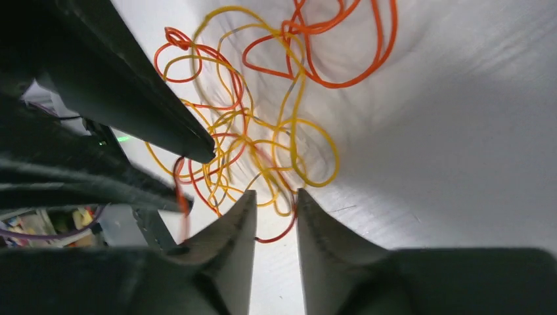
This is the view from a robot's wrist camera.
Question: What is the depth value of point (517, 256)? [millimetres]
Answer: 32 millimetres

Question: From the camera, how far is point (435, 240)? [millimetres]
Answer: 128 millimetres

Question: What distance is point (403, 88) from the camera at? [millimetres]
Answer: 116 millimetres

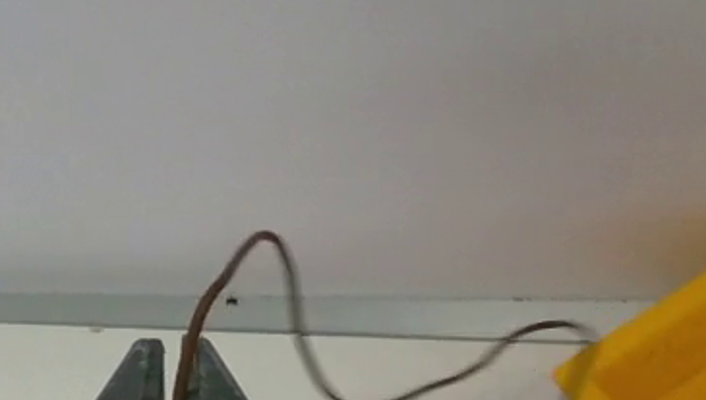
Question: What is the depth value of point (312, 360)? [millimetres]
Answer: 447 millimetres

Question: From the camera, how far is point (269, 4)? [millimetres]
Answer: 265 millimetres

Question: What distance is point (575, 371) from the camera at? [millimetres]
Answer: 327 millimetres

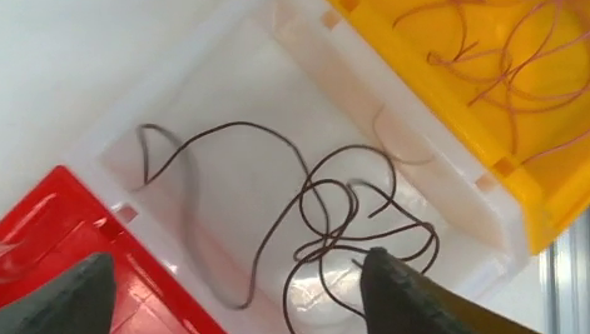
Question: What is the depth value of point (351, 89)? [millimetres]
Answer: 250 millimetres

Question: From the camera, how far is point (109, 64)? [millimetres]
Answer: 293 millimetres

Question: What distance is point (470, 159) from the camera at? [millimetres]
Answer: 223 millimetres

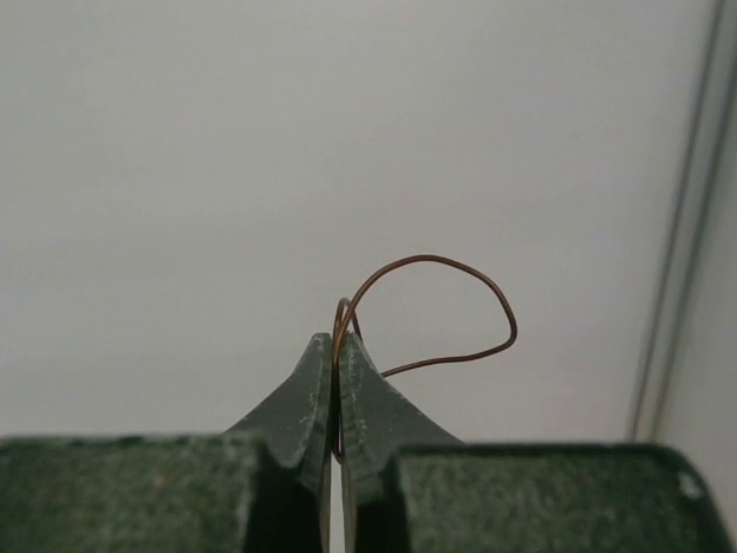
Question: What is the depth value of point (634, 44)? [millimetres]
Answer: 451 millimetres

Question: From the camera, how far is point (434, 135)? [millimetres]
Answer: 474 millimetres

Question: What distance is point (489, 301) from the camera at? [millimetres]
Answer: 547 millimetres

